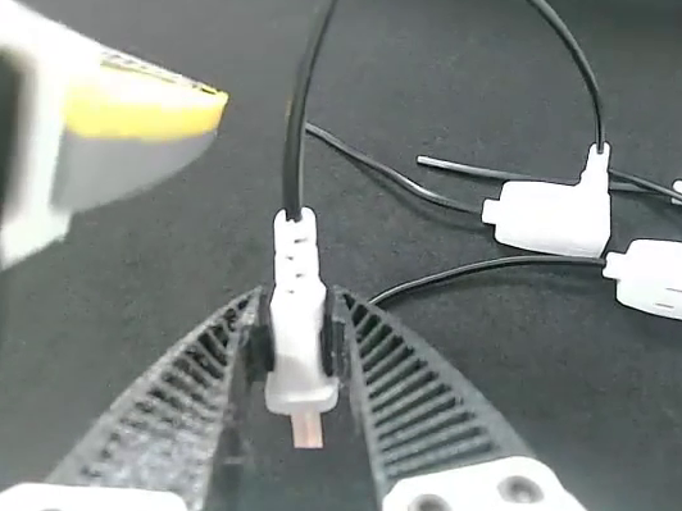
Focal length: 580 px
1. How far back from the lens is the spot at [414, 217]? (Unit: centimetres)
roughly 29.8 centimeters
2. How long would a straight line from the spot at [653, 302] to the white corded outlet blocks @ [551, 217] be? (Unit: centimetres)
roughly 5.5 centimeters
3. Distance of the white corded outlet blocks @ [551, 217] from the lens? (Unit: centimetres)
roughly 26.8 centimeters
